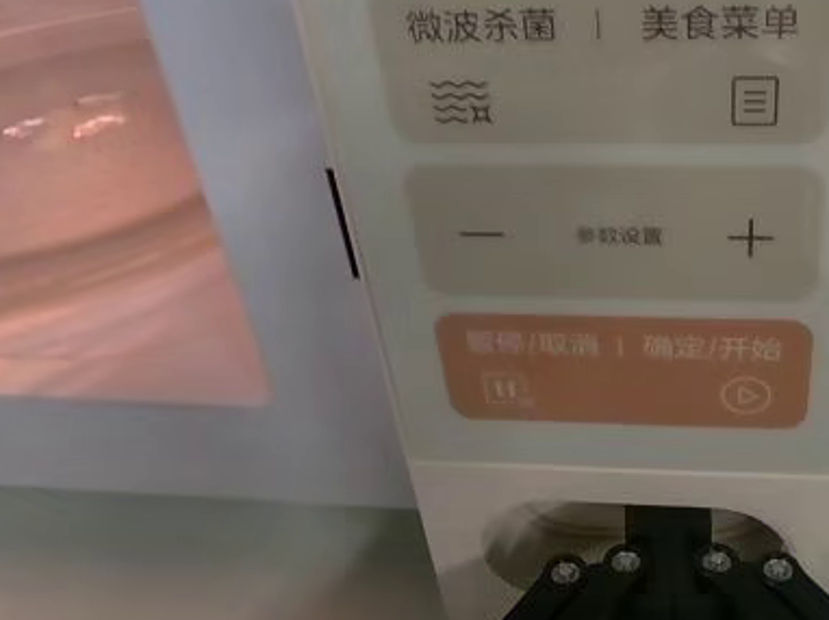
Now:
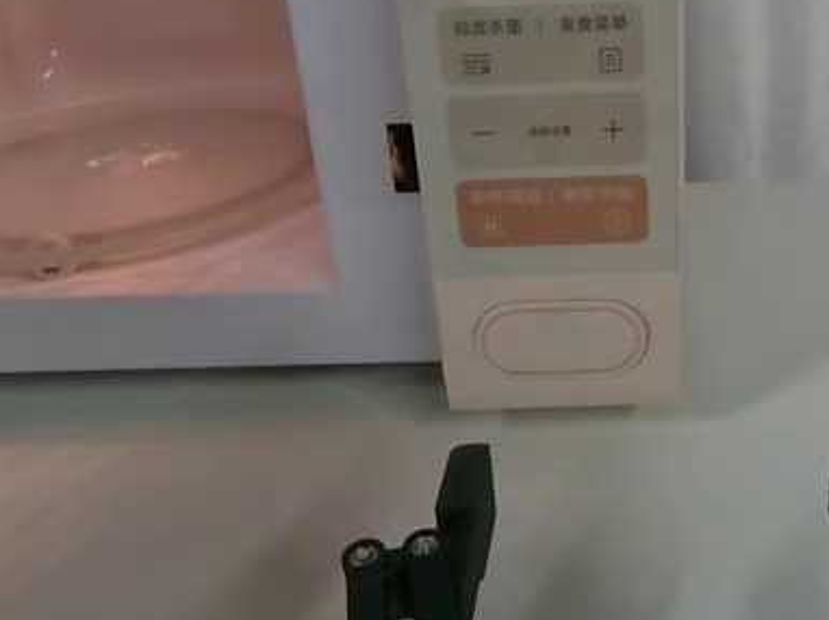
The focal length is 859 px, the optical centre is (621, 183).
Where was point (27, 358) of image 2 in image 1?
out of view
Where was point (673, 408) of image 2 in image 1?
hidden
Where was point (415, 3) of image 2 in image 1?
out of view
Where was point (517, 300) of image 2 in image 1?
[557, 499]
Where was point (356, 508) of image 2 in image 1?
out of view
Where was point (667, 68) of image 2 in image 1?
out of view
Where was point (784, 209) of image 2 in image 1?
out of view
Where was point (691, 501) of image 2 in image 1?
out of view
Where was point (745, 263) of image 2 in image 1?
out of view
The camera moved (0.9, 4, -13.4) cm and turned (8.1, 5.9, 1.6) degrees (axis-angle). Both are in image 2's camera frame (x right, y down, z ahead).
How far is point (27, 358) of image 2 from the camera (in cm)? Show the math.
In image 1: out of view, so can't triangulate
Estimated depth: about 31.3 cm
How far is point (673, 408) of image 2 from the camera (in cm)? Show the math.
In image 1: hidden, so can't triangulate
Estimated depth: about 31.4 cm
